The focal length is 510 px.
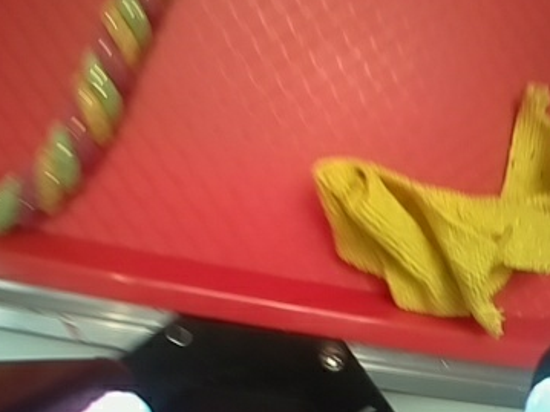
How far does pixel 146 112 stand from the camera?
21.3cm

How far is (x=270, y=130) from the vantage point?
216 millimetres

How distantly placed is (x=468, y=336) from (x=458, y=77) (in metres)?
0.11

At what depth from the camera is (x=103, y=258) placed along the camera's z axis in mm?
210

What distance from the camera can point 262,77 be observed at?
21.5 cm

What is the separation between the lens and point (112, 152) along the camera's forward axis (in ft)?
0.70

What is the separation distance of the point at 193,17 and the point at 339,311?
0.445 ft

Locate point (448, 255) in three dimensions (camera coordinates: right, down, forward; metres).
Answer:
(0.067, 0.019, 0.192)

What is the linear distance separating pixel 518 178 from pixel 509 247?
36mm

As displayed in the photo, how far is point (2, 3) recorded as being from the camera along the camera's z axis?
0.690 feet

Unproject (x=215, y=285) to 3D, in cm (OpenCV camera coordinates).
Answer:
(-2.4, 3.2, 20.6)

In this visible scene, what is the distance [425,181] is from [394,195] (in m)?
0.03

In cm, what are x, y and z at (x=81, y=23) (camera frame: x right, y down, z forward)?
(-8.0, -7.5, 21.2)

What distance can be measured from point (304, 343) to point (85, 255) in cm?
9.6

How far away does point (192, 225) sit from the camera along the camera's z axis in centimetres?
21.6

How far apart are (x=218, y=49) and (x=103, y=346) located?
133mm

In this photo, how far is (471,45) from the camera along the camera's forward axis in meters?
0.22

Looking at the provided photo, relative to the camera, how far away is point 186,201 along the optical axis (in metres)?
0.21
